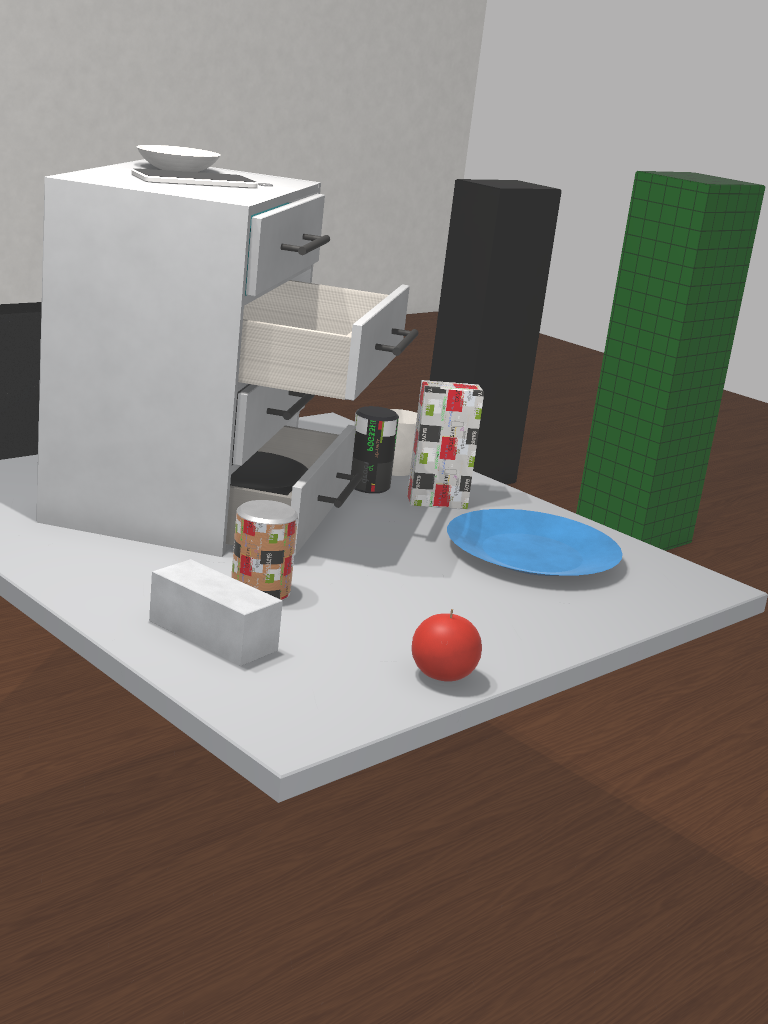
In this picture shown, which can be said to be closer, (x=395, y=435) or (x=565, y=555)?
(x=565, y=555)

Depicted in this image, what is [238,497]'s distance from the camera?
170.1 centimetres

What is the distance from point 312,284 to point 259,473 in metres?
0.289

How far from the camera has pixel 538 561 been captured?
1815mm

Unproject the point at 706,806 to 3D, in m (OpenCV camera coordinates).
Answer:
(0.659, 0.601, 2.686)

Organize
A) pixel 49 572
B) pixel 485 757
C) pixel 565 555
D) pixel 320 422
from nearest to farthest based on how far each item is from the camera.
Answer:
pixel 49 572 → pixel 565 555 → pixel 320 422 → pixel 485 757

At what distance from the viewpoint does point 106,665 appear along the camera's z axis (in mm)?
1434

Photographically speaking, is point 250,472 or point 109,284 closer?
point 109,284

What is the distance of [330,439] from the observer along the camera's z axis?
197.1cm

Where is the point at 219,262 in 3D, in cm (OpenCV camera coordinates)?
(-19.9, -30.1, 158.7)

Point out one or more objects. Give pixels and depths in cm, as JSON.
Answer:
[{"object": "plate", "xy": [534, 542], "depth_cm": 188.3}, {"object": "box", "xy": [215, 611], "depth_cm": 143.7}]

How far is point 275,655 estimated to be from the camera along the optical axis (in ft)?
4.806

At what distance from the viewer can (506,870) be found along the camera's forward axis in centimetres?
239.9

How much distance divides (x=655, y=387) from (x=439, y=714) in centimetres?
261.3

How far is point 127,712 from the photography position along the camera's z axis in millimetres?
2777

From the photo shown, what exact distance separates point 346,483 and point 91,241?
21.72 inches

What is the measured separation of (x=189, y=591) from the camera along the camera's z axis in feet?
4.778

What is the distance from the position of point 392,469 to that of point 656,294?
198.4cm
